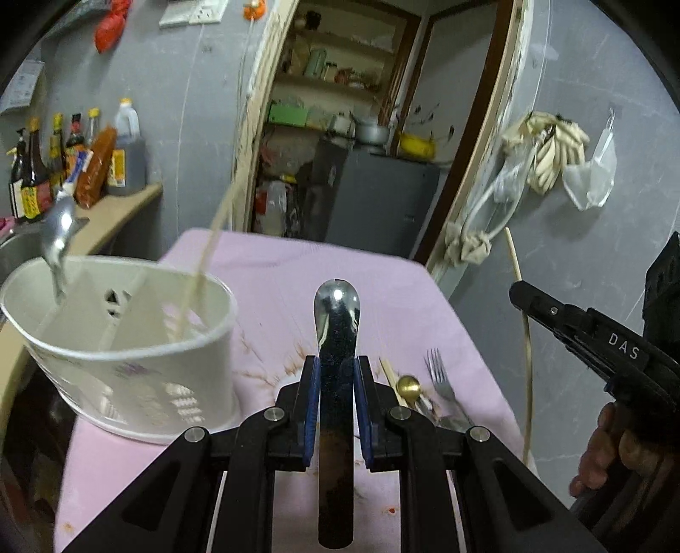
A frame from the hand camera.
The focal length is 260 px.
* **the surface at x=318, y=225 range from camera:** 1.26 m
* **estimated depth of the surface at x=358, y=198:** 1.06 m
* **depth to the surface at x=251, y=242:** 0.40 m
* **the surface at x=513, y=406 depth (from camera):** 0.64 m
* **nearer the camera, the surface at x=326, y=451 or the surface at x=440, y=202:** the surface at x=326, y=451
* **the surface at x=335, y=187 depth from viewpoint:** 1.04 m
